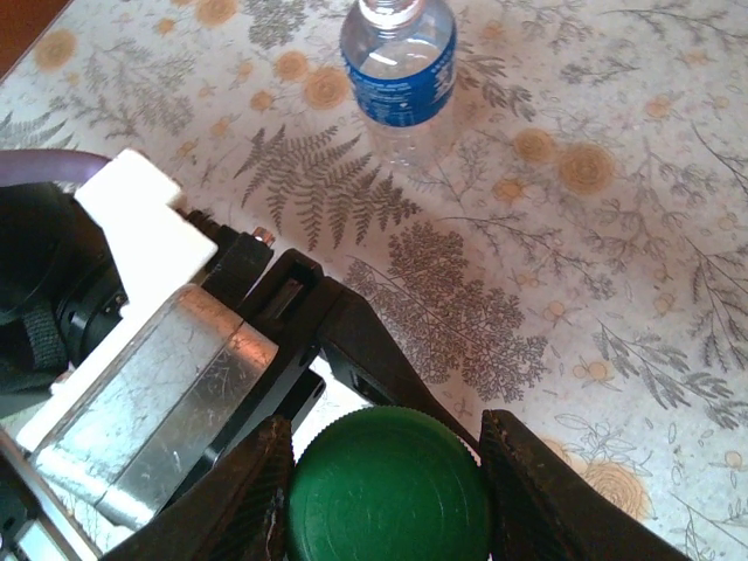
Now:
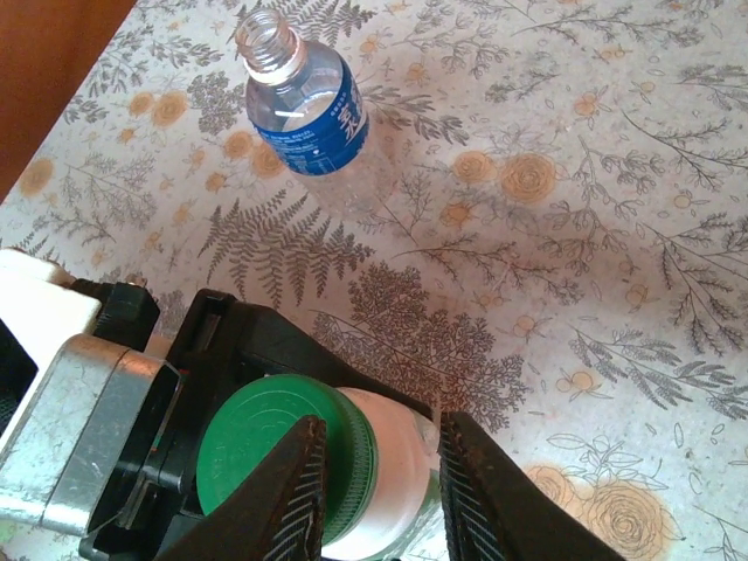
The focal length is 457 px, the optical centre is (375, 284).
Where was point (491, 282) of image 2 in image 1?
[531, 263]
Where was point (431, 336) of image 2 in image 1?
[464, 303]
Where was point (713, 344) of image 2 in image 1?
[721, 360]
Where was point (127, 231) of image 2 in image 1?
[158, 135]
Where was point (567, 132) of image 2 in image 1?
[633, 131]
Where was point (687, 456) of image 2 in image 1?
[675, 452]
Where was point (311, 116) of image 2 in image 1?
[412, 69]
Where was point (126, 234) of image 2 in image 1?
[157, 137]
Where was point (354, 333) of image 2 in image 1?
[389, 286]
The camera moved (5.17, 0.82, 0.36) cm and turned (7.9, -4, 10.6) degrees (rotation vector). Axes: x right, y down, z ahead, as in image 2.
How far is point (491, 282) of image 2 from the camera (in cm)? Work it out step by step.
Same point in image 1: (531, 263)
Lens distortion: small
With the camera's turn undone = (531, 263) rotated by (-7.9, 4, -10.6) degrees = (566, 294)
Shift in x = 566 - 491 = 75 px
Pixels from centre = 566 - 375 = 191 px
Depth = (focal length * move right - pixels from centre * move ahead) / shift = (457 * 5.17 - 191 * 0.36) / 75 = (2362.69 - 68.76) / 75 = 2293.93 / 75 = 30.6 cm
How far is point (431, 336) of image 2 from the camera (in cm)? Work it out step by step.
Same point in image 1: (464, 303)
Lens distortion: small
With the camera's turn undone = (464, 303) rotated by (-7.9, 4, -10.6) degrees = (507, 347)
Shift in x = 507 - 431 = 76 px
Pixels from centre = 507 - 375 = 132 px
Depth = (focal length * move right - pixels from centre * move ahead) / shift = (457 * 5.17 - 132 * 0.36) / 76 = (2362.69 - 47.52) / 76 = 2315.17 / 76 = 30.5 cm
